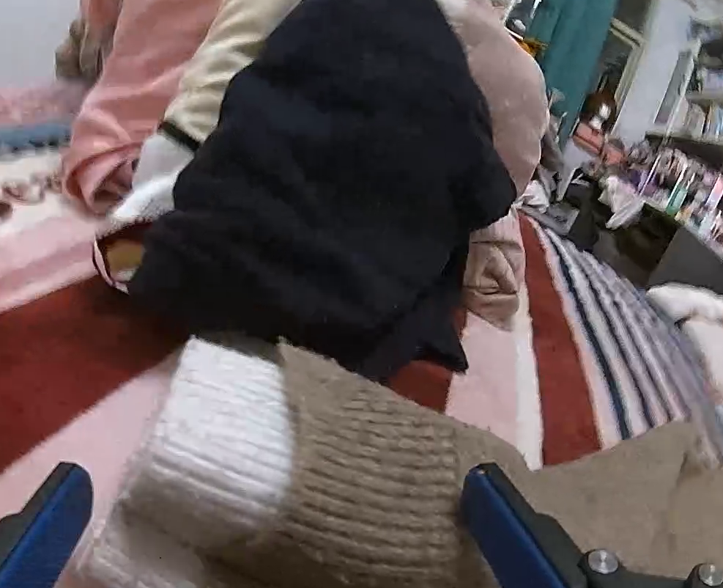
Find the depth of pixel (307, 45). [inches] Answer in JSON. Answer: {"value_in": 8.2}
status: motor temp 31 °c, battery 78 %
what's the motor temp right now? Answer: the motor temp is 31 °c.
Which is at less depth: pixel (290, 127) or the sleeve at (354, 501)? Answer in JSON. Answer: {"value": "sleeve at (354, 501)"}
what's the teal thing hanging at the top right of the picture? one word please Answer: curtain
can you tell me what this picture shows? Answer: a gripper is over some knitted fabric on a striped bed cover, with a pile of clothes behind it and a cluttered room in the background.
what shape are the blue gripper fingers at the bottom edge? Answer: they're long and narrow with straight edges, like slanted bars.
